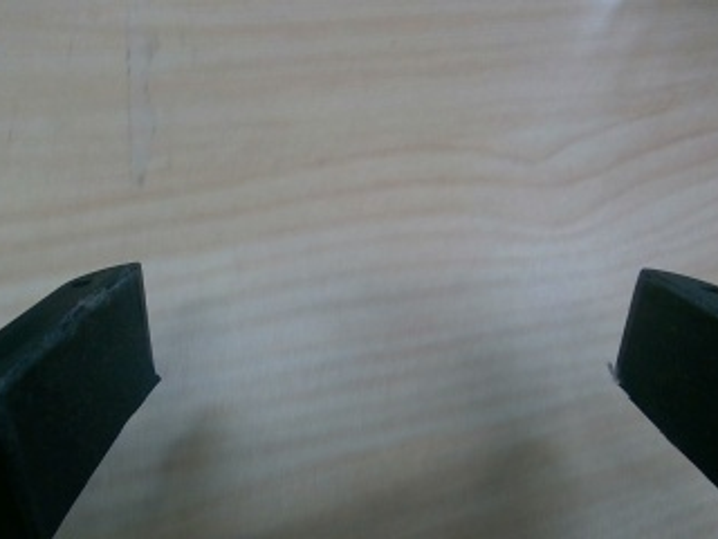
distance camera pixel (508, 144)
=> 16.3 cm
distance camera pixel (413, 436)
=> 11.1 cm
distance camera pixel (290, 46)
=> 18.6 cm
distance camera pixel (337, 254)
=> 13.6 cm
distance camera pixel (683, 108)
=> 17.6 cm
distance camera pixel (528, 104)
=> 17.4 cm
